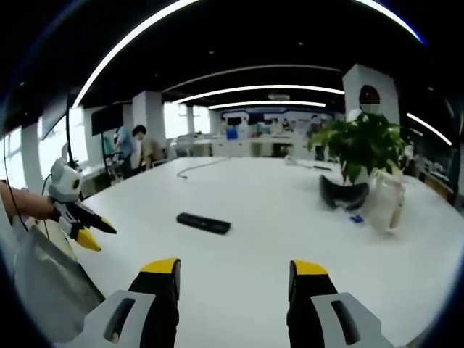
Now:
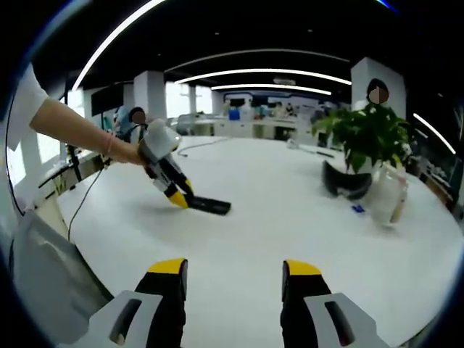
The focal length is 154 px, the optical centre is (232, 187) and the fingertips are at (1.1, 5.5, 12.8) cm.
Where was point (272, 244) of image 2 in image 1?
[271, 257]
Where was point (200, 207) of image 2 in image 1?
[200, 226]
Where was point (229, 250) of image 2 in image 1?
[230, 265]
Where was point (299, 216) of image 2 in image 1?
[299, 230]
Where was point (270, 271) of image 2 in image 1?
[269, 281]
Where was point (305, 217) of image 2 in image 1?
[304, 231]
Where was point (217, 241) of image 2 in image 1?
[218, 257]
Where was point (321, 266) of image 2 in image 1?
[327, 267]
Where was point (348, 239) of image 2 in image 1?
[348, 249]
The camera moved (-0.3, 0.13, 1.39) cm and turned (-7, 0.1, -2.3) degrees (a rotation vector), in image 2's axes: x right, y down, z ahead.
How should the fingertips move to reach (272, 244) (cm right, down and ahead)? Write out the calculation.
Match in image 1: (271, 257)
Lens distortion: small
Without the rotation = (271, 257) rotated by (7, -0.1, 2.3) degrees = (267, 237)
Parallax in y = 237 - 244 = -7 px, too small to triangulate
Depth ~ 25.6 cm
Right of the camera ~ 7.1 cm
Down from the camera ~ 10.3 cm
Offset = (right, down, depth) - fingertips = (7.1, 10.3, 25.6) - (1.1, 5.5, 12.8) = (6.0, 4.8, 12.8) cm
Between the fingers? no
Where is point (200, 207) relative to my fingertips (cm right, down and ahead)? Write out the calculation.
Match in image 1: (200, 226)
Lens distortion: small
Without the rotation = (200, 226) rotated by (7, -0.1, 2.3) degrees = (199, 205)
Parallax in y = 205 - 207 = -2 px, too small to triangulate
Depth ~ 34.9 cm
Right of the camera ~ -7.4 cm
Down from the camera ~ 4.7 cm
Offset = (right, down, depth) - fingertips = (-7.4, 4.7, 34.9) - (1.1, 5.5, 12.8) = (-8.5, -0.8, 22.1) cm
Between the fingers? no
